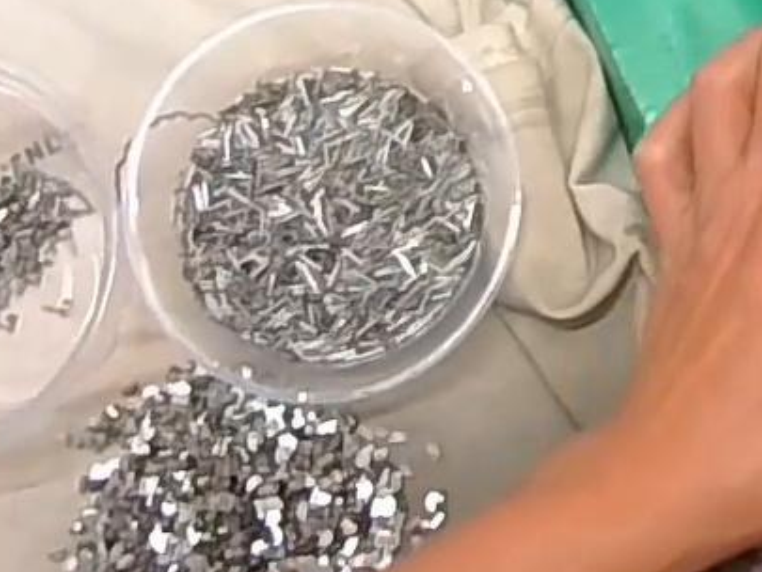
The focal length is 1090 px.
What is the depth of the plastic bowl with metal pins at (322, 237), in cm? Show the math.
Edges: (319, 2), (319, 406)
Physical span ≈ 13.4 cm
Span in pixels = 406 − 2 = 404 px
Depth = focal length × physical span ÷ span in pixels = 1090 × 13.4 ÷ 404 = 36.2 cm
